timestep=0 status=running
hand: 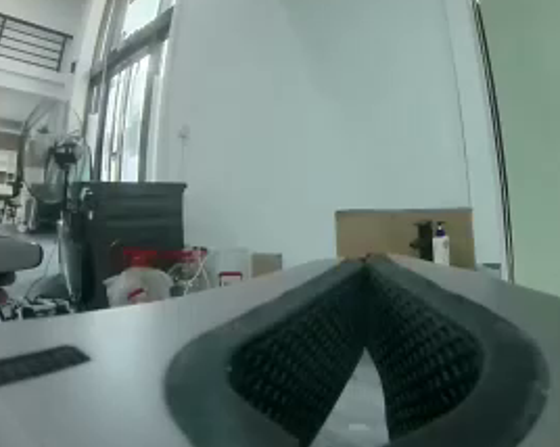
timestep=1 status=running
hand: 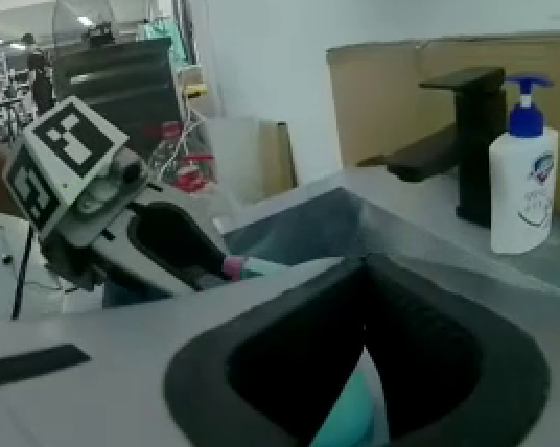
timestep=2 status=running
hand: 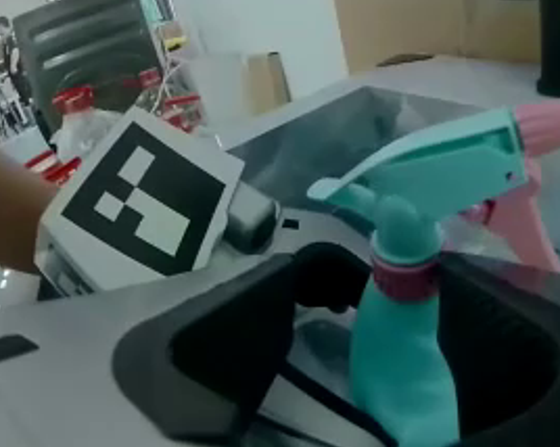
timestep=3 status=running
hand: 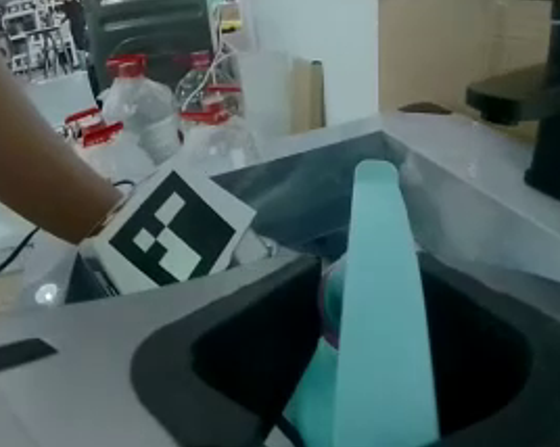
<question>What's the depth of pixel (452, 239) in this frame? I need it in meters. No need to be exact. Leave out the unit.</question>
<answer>0.3</answer>
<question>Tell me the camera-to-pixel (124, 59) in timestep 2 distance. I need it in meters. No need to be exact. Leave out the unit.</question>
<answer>1.0</answer>
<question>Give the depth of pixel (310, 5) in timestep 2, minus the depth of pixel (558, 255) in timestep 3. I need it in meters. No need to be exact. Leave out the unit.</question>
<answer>0.4</answer>
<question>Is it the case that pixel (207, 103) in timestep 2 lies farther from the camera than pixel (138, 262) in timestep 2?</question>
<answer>yes</answer>
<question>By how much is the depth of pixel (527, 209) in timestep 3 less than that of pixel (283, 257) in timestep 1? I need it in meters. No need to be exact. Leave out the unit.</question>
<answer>0.3</answer>
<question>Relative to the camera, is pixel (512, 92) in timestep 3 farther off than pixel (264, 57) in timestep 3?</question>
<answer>no</answer>
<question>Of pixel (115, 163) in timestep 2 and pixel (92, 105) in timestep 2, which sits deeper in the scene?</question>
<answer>pixel (92, 105) in timestep 2</answer>
